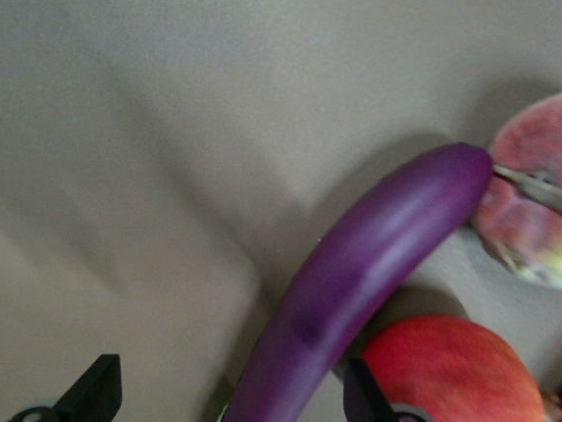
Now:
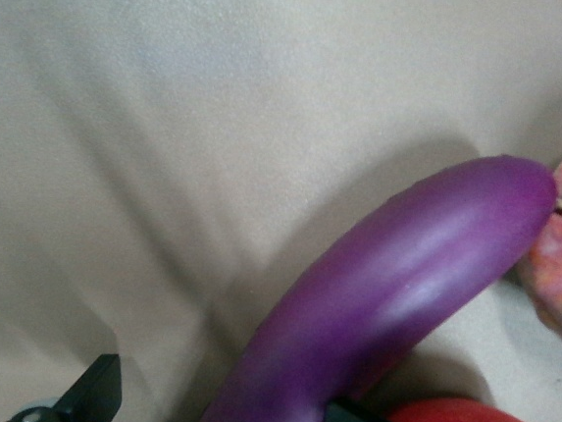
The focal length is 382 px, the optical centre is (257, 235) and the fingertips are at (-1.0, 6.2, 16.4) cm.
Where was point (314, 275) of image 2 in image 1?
[321, 250]
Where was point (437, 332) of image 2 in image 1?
[419, 271]
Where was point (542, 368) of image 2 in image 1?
[504, 292]
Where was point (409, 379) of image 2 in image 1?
[402, 303]
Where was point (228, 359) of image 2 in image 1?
[267, 308]
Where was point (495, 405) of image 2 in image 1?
[470, 319]
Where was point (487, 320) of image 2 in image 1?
[457, 258]
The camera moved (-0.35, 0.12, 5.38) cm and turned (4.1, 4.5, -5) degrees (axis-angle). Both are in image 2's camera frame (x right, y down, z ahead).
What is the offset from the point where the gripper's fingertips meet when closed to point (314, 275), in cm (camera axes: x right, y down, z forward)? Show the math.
Match in image 1: (321, 250)
Lens distortion: small
Without the rotation = (321, 250) rotated by (-4.1, -4.5, 5) degrees = (288, 281)
Shift in x = 288 - 314 = -26 px
Pixels from centre = 288 - 257 = 31 px
Depth = (focal length · move right - pixels from centre · move ahead) / shift = (382 · (-0.35) - 31 · 5.38) / (-26) = (-133.7 - 166.78) / (-26) = -300.48 / (-26) = 11.6 cm
Right of the camera = (x - centre x) · depth / focal length = (314 - 257) · 11.6 / 382 = 1.7 cm
Down from the camera = (y - centre y) · depth / focal length = (275 - 235) · 11.6 / 382 = 1.2 cm
Offset = (right, down, depth) - fingertips = (1.7, 1.2, 11.6) - (-1.0, 6.2, 16.4) = (2.7, -5.0, -4.8) cm
Is that point where the fingertips would close? no
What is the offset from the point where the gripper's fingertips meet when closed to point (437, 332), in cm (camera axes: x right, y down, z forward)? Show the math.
Match in image 1: (419, 271)
Lens distortion: small
Without the rotation = (419, 271) rotated by (-4.1, -4.5, 5) degrees = (381, 310)
Shift in x = 381 - 437 = -56 px
Pixels from centre = 381 - 257 = 124 px
Depth = (focal length · move right - pixels from centre · move ahead) / shift = (382 · (-0.35) - 124 · 5.38) / (-56) = (-133.7 - 667.12) / (-56) = -800.82 / (-56) = 14.3 cm
Right of the camera = (x - centre x) · depth / focal length = (437 - 257) · 14.3 / 382 = 6.7 cm
Down from the camera = (y - centre y) · depth / focal length = (332 - 235) · 14.3 / 382 = 3.6 cm
Offset = (right, down, depth) - fingertips = (6.7, 3.6, 14.3) - (-1.0, 6.2, 16.4) = (7.7, -2.6, -2.1) cm
Is that point where the fingertips would close? no
